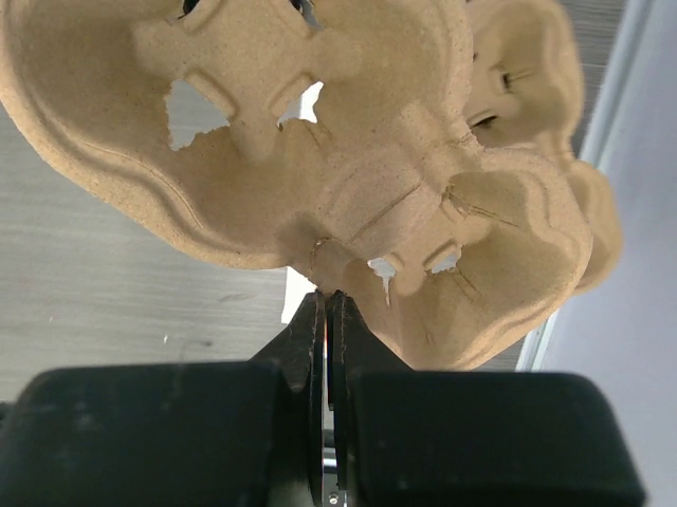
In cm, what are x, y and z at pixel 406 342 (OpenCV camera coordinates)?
(3.1, 4.2, 19.3)

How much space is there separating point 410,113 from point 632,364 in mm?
333

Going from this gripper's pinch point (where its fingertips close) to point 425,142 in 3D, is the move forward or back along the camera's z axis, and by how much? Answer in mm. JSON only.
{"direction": "back", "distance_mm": 23}

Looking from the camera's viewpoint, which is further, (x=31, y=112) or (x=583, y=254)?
(x=583, y=254)

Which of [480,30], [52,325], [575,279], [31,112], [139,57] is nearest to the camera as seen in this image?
[31,112]

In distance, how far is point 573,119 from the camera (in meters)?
0.256

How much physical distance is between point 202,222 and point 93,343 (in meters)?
0.372

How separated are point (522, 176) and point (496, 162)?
15mm

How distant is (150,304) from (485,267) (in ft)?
1.056

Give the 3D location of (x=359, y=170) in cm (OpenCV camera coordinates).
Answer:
(0.6, -2.6, 13.0)

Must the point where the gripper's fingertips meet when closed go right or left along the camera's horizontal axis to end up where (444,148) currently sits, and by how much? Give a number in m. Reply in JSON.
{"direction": "right", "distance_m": 0.035}

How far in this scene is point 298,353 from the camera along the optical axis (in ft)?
0.292

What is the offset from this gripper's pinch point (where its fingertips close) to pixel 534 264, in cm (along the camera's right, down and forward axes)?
(8.5, -1.3, 2.5)

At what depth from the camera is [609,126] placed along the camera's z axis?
0.358 meters

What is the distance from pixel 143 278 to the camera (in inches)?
15.10

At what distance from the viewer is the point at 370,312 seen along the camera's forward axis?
0.161m

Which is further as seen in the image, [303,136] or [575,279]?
[575,279]

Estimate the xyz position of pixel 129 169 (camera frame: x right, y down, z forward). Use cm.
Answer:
(-5.4, -2.1, 10.5)

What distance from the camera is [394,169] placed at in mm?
128

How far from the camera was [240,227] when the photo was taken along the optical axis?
12.4 centimetres

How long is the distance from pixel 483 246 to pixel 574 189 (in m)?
0.122

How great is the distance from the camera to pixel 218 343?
16.12 inches

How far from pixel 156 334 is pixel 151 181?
340mm

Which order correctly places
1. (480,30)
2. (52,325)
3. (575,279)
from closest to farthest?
(575,279)
(480,30)
(52,325)

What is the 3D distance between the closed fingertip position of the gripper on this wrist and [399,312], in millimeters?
57

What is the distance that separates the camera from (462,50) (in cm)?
11.4

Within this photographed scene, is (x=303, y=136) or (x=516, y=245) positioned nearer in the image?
(x=303, y=136)
